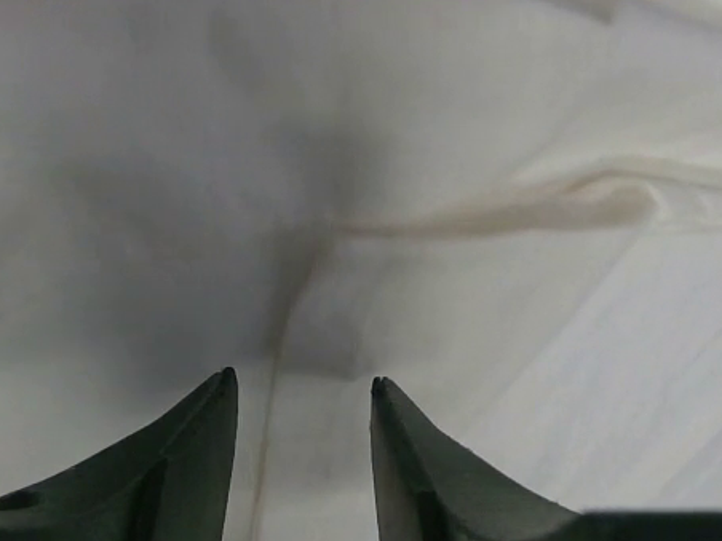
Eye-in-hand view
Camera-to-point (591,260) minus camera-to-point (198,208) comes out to 68 mm.
